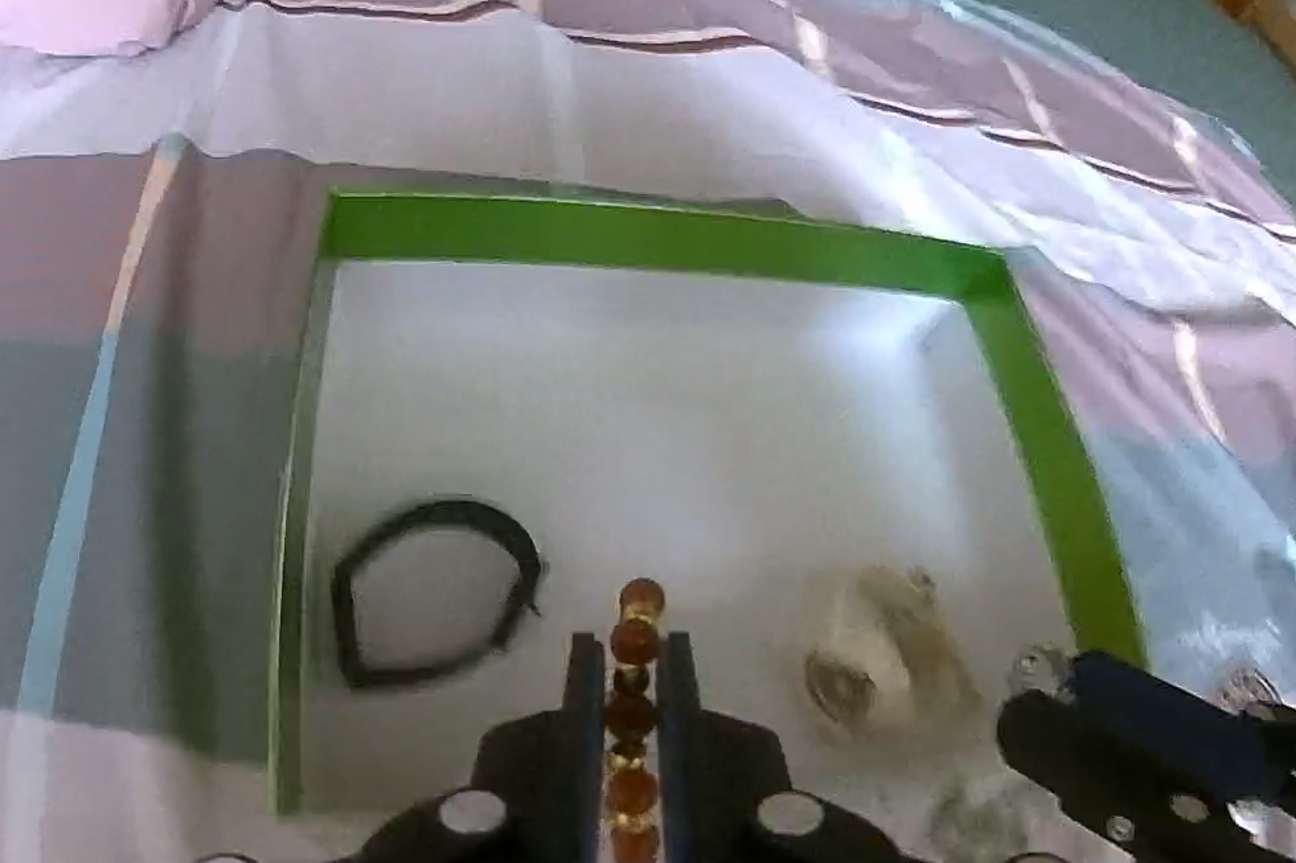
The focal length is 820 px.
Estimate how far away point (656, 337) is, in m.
0.343
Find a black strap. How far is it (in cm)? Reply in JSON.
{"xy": [445, 513], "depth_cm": 27.7}
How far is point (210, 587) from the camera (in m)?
0.254
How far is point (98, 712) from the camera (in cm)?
22.2
